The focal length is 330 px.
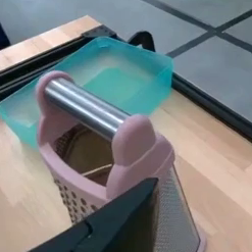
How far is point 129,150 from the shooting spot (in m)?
0.238

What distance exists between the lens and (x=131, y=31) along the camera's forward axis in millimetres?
2567

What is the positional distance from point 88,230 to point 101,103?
0.645ft

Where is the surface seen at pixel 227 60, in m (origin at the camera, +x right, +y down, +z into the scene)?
(0.669, -0.433, 2.109)

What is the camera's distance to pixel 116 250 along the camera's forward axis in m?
0.068

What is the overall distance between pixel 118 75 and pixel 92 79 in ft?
0.175

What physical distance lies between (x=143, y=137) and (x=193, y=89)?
387mm

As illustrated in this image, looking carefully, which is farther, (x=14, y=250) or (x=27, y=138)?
(x=27, y=138)

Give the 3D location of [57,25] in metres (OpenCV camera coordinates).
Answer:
(-0.508, -0.785, 2.781)

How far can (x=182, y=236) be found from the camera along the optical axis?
13.45 inches

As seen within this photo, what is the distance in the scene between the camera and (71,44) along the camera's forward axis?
796mm

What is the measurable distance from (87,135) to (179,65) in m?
1.886

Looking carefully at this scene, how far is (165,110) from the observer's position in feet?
1.952

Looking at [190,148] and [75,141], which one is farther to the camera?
[190,148]

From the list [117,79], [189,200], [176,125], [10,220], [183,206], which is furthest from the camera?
[117,79]

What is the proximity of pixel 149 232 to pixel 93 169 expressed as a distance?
1.010ft

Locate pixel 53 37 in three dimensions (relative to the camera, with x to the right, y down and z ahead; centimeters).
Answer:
(-16.5, -21.1, 85.4)

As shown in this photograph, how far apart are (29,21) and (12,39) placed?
10.83 inches

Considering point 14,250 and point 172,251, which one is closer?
point 172,251

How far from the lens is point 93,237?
0.068 m

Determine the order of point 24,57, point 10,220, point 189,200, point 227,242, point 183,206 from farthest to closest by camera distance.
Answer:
point 24,57
point 10,220
point 189,200
point 227,242
point 183,206

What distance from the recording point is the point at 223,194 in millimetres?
447

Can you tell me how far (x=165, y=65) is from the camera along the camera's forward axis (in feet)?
2.008
